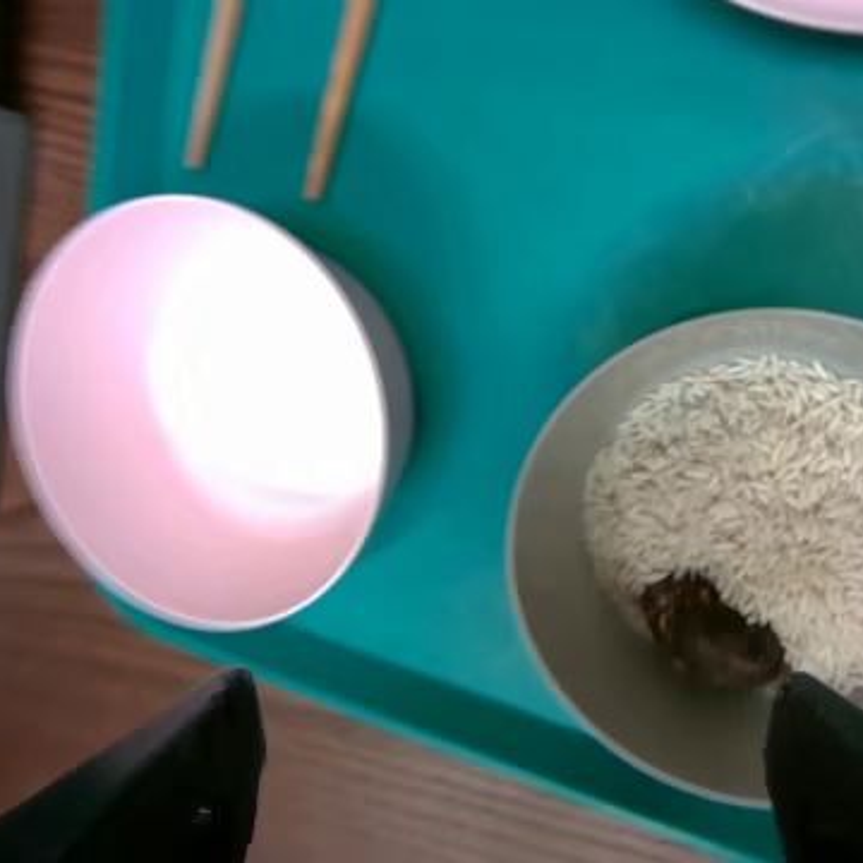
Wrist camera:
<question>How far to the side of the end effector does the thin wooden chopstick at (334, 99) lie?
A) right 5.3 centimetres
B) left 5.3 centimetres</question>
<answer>B</answer>
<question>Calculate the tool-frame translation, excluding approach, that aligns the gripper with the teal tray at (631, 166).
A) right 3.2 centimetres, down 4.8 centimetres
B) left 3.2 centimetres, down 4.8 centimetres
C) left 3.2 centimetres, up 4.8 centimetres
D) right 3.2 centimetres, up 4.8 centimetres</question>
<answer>D</answer>
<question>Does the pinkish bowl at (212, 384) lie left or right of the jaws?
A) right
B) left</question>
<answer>B</answer>
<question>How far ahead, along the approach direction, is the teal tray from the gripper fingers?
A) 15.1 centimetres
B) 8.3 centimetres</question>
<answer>A</answer>
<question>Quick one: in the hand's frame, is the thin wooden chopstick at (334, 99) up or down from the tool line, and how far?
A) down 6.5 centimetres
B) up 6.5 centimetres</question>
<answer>B</answer>
